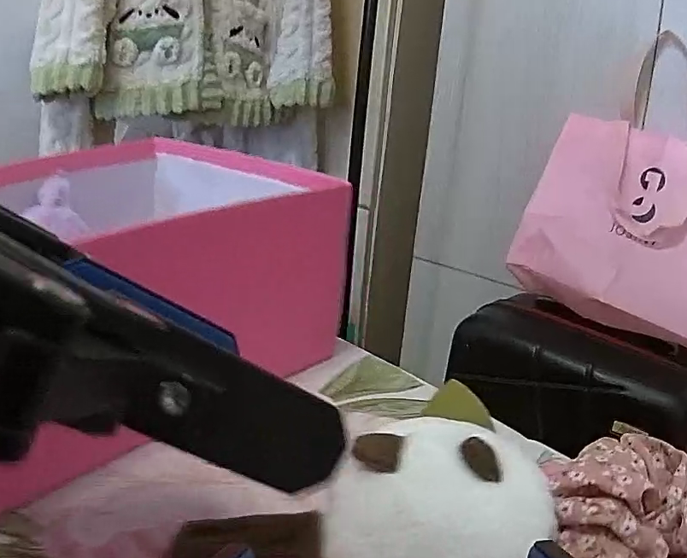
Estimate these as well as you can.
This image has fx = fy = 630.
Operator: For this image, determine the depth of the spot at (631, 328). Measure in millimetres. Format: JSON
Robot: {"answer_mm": 767}
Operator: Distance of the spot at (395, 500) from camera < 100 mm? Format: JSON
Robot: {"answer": false}
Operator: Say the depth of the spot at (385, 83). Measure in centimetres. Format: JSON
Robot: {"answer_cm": 122}
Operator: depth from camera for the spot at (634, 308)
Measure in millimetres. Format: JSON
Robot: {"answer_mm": 744}
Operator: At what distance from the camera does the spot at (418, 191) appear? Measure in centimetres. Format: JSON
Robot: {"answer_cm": 119}
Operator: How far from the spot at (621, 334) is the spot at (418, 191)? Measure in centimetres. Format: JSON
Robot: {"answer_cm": 51}
